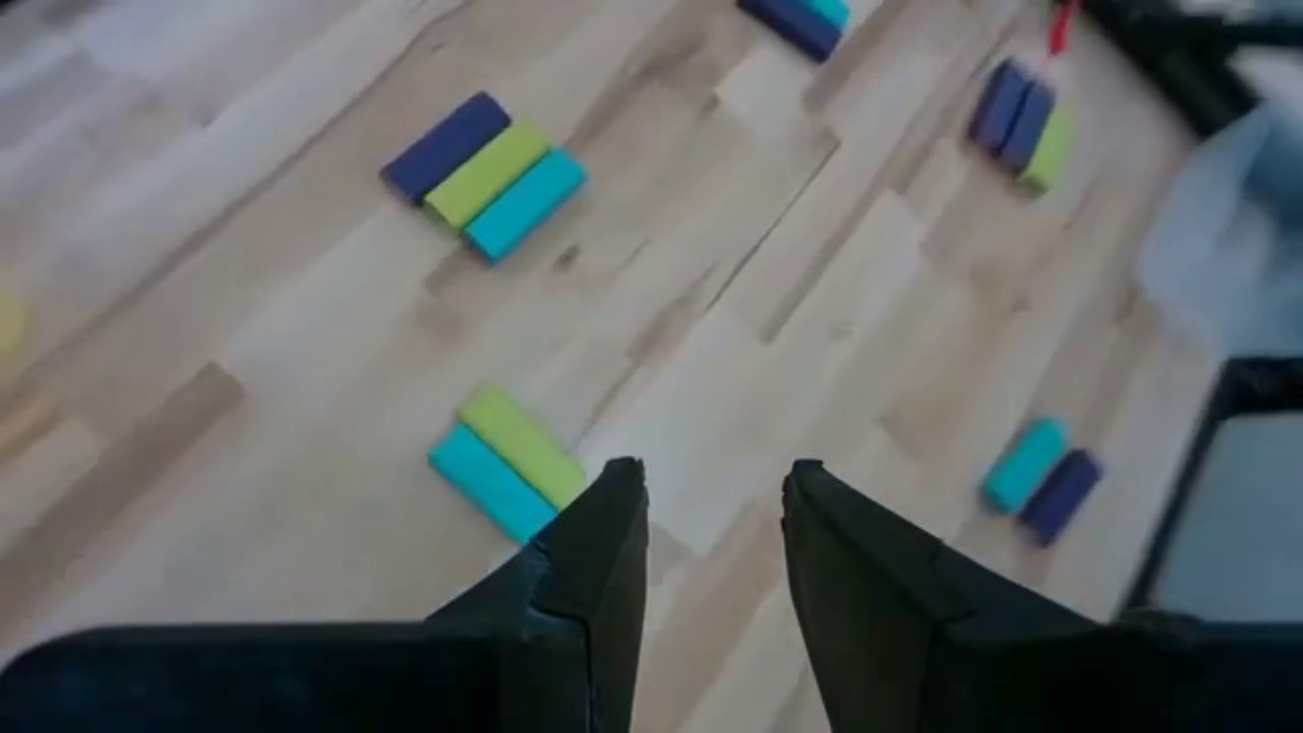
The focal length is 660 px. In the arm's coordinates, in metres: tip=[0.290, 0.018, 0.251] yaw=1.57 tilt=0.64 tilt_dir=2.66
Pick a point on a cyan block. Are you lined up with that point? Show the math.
Cyan block: at (554, 180)
Going straight down, the gripper lands at: (523, 506)
Gap right in the picture: about 0.009 m
Gap up in the picture: about 0.181 m
Picture right, in the arm's axes = (cos(yaw), sin(yaw)) = (cos(1.57), sin(1.57)) = (0.001, 1.000)
Picture up, in the arm's axes = (-sin(yaw), cos(yaw)) = (-1.000, 0.001)
Move = gap right * picture right + gap up * picture up = 0.009 * (0.001, 1.000) + 0.181 * (-1.000, 0.001) = (-0.181, 0.009) m
Goal = tip + move = (0.290, 0.018) + (-0.181, 0.009) = (0.109, 0.027) m
Distance to move = sqrt((-0.181)^2 + 0.009^2) = 0.181 m
Lined up (within 0.02 m)? 0.181 >= 0.02, so no
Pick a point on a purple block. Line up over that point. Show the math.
Purple block: at (1047, 516)
Going straight down, the gripper lands at: (523, 506)
Gap right in the picture: about 0.346 m
Gap up in the picture: about -0.006 m
Picture right, in the arm's axes = (cos(yaw), sin(yaw)) = (cos(1.57), sin(1.57)) = (0.001, 1.000)
Picture up, in the arm's axes = (-sin(yaw), cos(yaw)) = (-1.000, 0.001)
Move = gap right * picture right + gap up * picture up = 0.346 * (0.001, 1.000) + (-0.006) * (-1.000, 0.001) = (0.006, 0.346) m
Goal = tip + move = (0.290, 0.018) + (0.006, 0.346) = (0.296, 0.364) m
Distance to move = sqrt(0.006^2 + 0.346^2) = 0.346 m
Lined up already (within 0.02 m)? 0.346 >= 0.02, so no
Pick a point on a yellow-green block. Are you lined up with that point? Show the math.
Yellow-green block: at (514, 151)
Going straight down, the gripper lands at: (523, 506)
Gap right in the picture: about -0.014 m
Gap up in the picture: about 0.195 m
Picture right, in the arm's axes = (cos(yaw), sin(yaw)) = (cos(1.57), sin(1.57)) = (0.001, 1.000)
Picture up, in the arm's axes = (-sin(yaw), cos(yaw)) = (-1.000, 0.001)
Move = gap right * picture right + gap up * picture up = -0.014 * (0.001, 1.000) + 0.195 * (-1.000, 0.001) = (-0.195, -0.014) m
Goal = tip + move = (0.290, 0.018) + (-0.195, -0.014) = (0.095, 0.004) m
Distance to move = sqrt((-0.195)^2 + (-0.014)^2) = 0.196 m
Lined up (within 0.02 m)? 0.196 >= 0.02, so no
